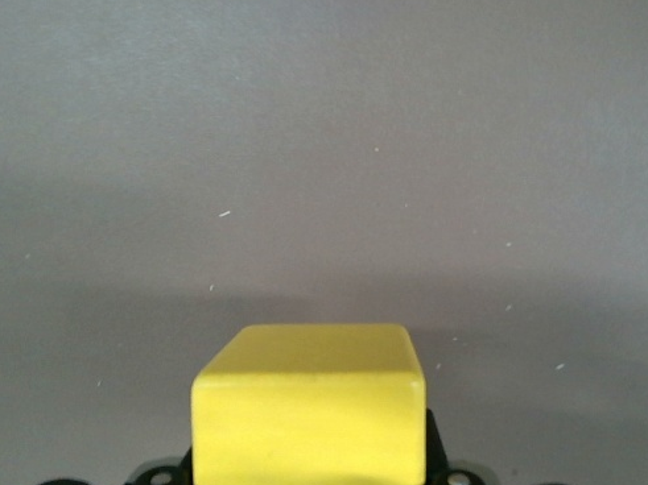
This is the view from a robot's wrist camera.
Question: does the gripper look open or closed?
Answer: closed around a block

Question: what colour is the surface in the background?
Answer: dull grey

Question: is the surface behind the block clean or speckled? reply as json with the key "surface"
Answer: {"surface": "speckled"}

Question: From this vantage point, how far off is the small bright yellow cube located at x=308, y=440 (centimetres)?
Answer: Approximately 11.1cm.

